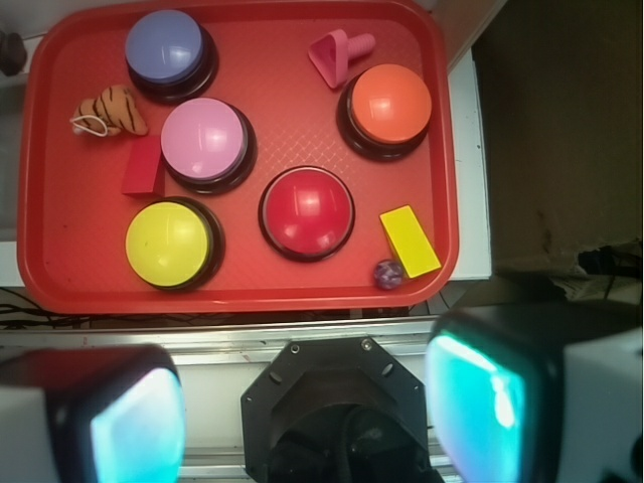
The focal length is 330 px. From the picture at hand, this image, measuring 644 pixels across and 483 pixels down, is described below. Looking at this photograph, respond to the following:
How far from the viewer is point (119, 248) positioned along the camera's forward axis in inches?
11.98

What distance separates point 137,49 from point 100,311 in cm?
23.5

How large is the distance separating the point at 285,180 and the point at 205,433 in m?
0.238

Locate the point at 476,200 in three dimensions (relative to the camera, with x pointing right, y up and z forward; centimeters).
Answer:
(16.7, 4.5, 32.0)

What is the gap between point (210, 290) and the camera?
0.302 metres

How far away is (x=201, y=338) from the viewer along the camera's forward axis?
0.295 meters

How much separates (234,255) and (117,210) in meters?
0.120

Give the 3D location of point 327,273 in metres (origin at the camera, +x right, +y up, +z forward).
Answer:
(0.020, -0.025, 0.306)

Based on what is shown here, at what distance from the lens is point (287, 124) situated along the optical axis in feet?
1.029

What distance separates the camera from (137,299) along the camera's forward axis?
295 mm

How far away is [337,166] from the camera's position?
313mm

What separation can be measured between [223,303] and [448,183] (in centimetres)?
23.1

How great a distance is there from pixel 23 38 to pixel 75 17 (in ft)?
0.269

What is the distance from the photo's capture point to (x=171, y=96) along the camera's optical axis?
11.76 inches

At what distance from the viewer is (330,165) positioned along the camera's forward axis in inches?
12.30

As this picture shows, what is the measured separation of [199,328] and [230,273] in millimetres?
57

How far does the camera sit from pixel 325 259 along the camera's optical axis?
30.4 cm

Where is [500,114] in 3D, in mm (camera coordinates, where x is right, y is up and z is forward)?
(186, 126, 305)
